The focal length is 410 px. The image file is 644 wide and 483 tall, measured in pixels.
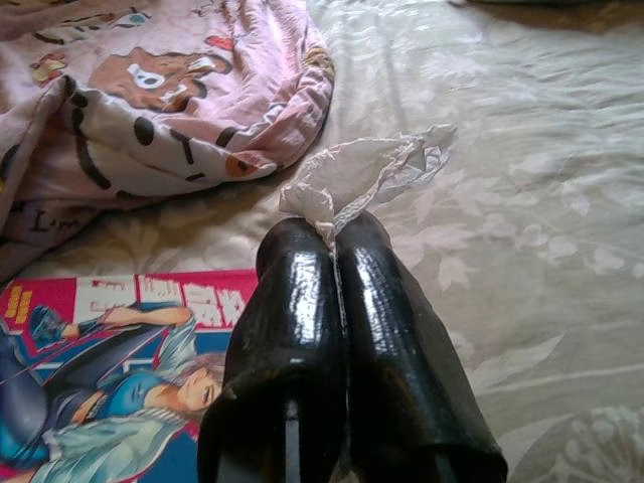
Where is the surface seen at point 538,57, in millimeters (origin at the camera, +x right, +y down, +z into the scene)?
(292, -246, 547)

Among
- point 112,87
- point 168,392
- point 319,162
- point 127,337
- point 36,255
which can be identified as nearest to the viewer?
point 319,162

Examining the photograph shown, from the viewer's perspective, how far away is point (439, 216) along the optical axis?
1.101 ft

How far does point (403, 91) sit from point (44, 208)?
401mm

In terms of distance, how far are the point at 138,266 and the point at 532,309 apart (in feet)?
0.951

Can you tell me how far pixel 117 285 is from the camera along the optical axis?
0.294m

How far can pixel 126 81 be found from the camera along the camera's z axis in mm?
530

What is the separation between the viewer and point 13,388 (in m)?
0.237

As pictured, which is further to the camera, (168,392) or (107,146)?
(107,146)

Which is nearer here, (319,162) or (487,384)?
(319,162)

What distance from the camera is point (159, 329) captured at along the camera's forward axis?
26.2 centimetres

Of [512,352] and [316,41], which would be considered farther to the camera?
[316,41]

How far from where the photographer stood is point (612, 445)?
21.0cm

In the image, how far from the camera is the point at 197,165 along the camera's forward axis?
13.48 inches

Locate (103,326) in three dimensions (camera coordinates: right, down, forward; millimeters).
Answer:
(-146, 58, 267)

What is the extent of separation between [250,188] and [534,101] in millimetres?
343

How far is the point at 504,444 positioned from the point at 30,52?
2.766 feet

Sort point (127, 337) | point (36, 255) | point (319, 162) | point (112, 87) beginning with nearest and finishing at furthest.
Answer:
1. point (319, 162)
2. point (127, 337)
3. point (36, 255)
4. point (112, 87)

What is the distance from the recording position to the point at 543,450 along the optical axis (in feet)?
0.687

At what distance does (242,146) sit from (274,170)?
37mm

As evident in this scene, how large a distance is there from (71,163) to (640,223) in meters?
0.451

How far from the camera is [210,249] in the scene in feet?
1.062

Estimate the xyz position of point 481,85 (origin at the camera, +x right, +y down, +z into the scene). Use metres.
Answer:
(0.196, -0.192, 0.502)
